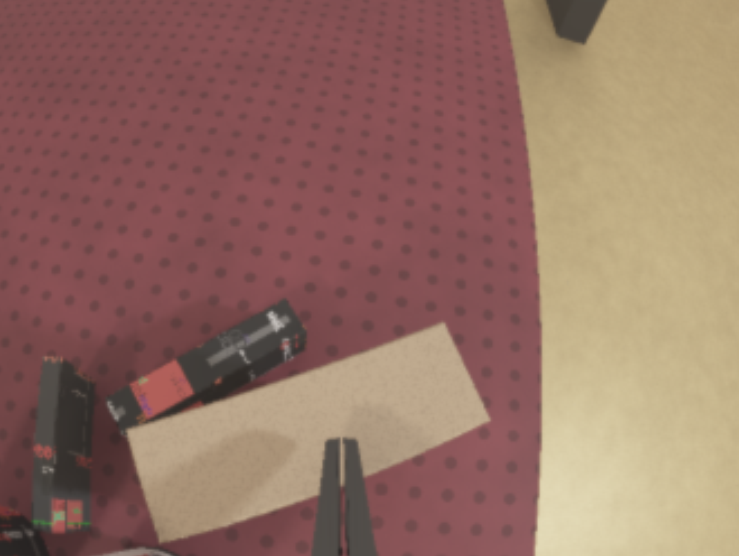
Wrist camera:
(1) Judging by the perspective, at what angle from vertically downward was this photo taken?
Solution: ~27°
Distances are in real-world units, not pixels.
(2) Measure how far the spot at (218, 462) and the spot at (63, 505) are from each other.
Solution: ~14.8 centimeters
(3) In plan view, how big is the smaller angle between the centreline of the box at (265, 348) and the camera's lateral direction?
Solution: ~35°
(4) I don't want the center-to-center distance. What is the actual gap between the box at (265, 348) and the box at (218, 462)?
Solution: ~3.1 centimeters
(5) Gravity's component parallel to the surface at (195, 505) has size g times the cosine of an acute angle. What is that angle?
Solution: ~90°
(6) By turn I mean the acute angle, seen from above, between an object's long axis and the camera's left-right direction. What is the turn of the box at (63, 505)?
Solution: ~85°
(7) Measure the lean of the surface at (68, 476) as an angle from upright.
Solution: ~0°
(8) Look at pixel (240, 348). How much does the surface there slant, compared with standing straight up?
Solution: ~89°
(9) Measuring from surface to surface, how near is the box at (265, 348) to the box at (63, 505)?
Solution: ~2.1 centimeters
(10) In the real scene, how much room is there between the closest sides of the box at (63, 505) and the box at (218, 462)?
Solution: ~7.2 centimeters
